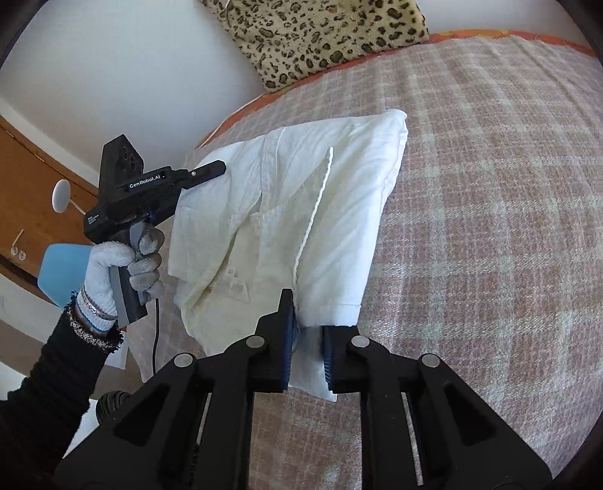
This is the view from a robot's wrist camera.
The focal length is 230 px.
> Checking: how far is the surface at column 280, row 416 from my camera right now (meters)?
Roughly 0.146 meters.
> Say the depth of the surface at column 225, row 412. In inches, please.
Its depth is about 1.8 inches.
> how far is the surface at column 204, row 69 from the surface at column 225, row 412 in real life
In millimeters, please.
Around 750 millimeters.
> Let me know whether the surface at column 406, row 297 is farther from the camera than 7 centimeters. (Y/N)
Y
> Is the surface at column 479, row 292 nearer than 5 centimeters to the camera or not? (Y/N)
N
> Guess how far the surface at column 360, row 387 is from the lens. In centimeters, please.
6.3 centimeters or so.
